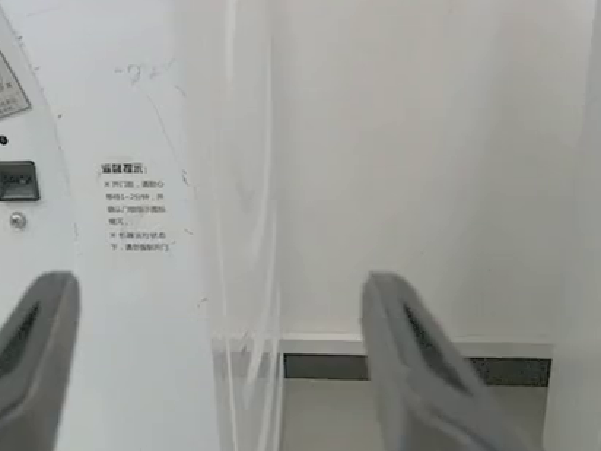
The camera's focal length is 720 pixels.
Is it point x=569, y=130 or point x=172, y=374 that's farther from the camera?
From the camera's viewpoint, the farther of point x=569, y=130 and point x=172, y=374 is point x=569, y=130.

what is the distance from camera to point x=232, y=76 minus the distance to point x=37, y=32
Compared with point x=37, y=32, point x=232, y=76 is farther from the lens by 6 inches.

Tell me the distance between the camera and point x=223, y=3.
Point x=223, y=3 is at a depth of 17 inches.

camera to point x=412, y=405 distance pls
The range from the camera to point x=412, y=405 is 4 inches.

How far from the camera would you say point x=280, y=47 is?
The distance from the camera to point x=280, y=47 is 33 inches.

distance point x=223, y=3 and point x=172, y=374
The actual distance between point x=223, y=3 and point x=172, y=374 is close to 9 inches.

